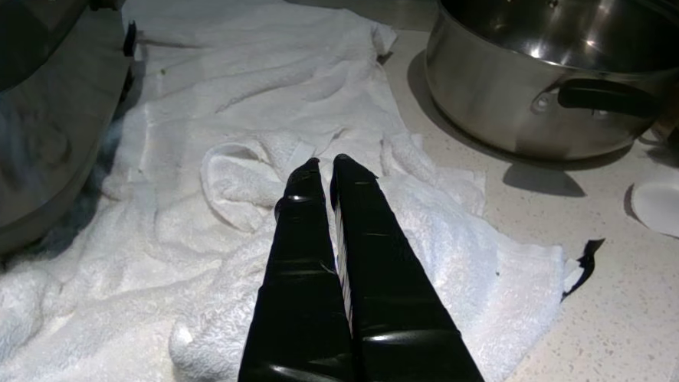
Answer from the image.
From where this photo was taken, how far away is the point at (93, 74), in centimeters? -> Its depth is about 37.3 cm.
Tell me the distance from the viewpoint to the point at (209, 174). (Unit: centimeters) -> It's about 43.0 cm away.
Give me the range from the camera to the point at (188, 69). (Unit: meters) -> Its depth is about 0.557 m.
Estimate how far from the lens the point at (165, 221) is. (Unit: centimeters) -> 39.4 cm from the camera.
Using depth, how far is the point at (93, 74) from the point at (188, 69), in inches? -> They're about 7.5 in apart.
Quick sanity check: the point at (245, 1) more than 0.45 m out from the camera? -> Yes
